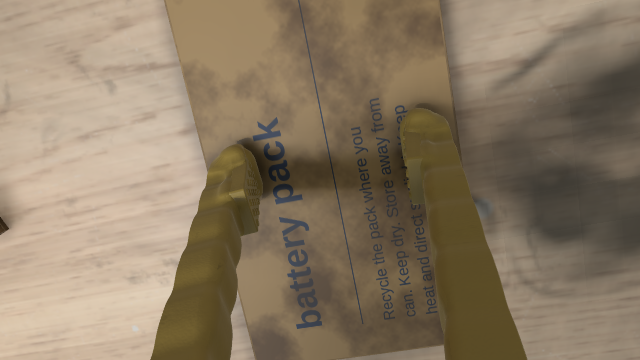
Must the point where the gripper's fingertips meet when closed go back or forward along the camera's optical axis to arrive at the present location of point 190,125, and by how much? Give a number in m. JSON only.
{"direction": "forward", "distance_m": 0.029}

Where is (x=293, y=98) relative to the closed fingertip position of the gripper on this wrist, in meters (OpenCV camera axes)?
(-0.015, -0.025, 0.001)

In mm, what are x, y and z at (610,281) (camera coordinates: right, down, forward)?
(143, 50, 202)

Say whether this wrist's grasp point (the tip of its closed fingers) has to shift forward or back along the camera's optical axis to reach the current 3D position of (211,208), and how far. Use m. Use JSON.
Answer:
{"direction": "back", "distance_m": 0.037}

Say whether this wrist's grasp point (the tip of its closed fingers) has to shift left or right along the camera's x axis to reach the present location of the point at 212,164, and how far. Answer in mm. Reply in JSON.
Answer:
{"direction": "left", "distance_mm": 47}

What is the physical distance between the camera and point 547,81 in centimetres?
18.6

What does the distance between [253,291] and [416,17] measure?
0.457 feet

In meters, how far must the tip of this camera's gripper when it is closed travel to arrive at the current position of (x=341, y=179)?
0.013

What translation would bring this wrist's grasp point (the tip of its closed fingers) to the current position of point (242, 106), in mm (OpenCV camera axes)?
(-37, -22, 3)

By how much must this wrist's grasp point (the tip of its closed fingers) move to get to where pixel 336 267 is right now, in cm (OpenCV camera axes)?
(0.4, 5.0, 1.4)

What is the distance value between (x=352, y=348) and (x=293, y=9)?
0.154 metres

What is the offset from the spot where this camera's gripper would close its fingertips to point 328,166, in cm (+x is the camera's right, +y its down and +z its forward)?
(0.0, 0.4, 0.5)

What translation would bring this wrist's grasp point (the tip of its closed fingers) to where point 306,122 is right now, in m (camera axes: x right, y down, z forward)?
(-0.009, -0.015, 0.002)

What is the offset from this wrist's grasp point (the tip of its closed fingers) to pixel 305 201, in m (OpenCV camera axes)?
(-0.010, 0.019, 0.009)

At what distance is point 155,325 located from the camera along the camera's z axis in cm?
22.5

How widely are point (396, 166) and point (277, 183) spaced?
52 millimetres

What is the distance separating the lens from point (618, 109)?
186 mm

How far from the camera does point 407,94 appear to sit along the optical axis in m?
0.170

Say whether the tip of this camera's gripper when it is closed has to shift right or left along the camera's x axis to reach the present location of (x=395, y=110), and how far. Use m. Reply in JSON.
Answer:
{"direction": "right", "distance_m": 0.028}

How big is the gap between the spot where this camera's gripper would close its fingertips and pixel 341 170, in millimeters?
10
